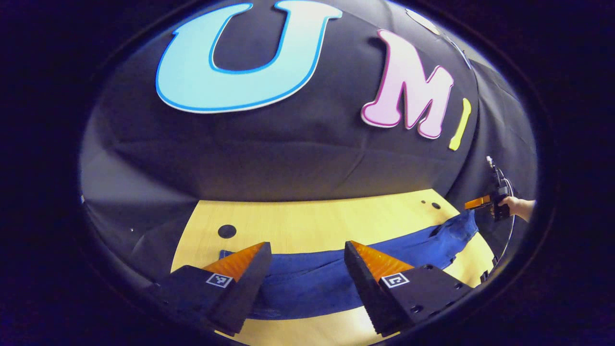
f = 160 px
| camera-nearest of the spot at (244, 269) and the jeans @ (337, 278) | The spot at (244, 269). |
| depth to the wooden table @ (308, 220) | 44cm. |
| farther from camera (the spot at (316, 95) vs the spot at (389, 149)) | The spot at (389, 149). |
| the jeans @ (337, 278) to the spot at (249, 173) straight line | 35cm. |
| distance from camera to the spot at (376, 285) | 6cm. |
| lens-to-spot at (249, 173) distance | 36cm. |
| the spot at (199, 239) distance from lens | 32cm. |
